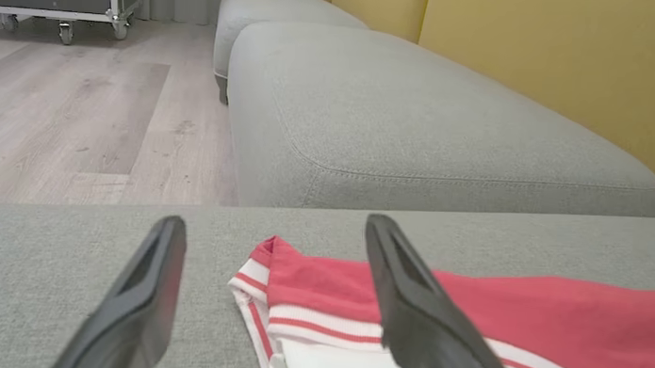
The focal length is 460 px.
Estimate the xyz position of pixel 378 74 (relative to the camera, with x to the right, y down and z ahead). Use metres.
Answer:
(0.089, -0.197, 0.848)

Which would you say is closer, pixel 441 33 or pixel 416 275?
pixel 416 275

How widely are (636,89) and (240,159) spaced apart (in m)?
0.67

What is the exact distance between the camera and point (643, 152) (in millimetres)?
774

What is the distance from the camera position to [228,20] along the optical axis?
1.64 m

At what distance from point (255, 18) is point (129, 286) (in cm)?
160.5

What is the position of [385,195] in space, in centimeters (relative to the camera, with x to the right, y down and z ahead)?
(6.6, 1.3, 54.3)

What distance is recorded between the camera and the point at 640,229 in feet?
1.41

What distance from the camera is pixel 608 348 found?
0.701ft

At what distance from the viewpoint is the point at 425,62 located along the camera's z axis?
105.2cm

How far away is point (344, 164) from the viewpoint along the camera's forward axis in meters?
0.55

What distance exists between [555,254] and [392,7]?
1598 mm

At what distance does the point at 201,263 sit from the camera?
0.873 ft

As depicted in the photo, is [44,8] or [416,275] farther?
[44,8]

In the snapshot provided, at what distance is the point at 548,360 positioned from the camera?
0.651ft

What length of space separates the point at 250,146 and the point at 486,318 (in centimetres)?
57.7

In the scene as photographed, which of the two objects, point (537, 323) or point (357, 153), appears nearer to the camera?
point (537, 323)
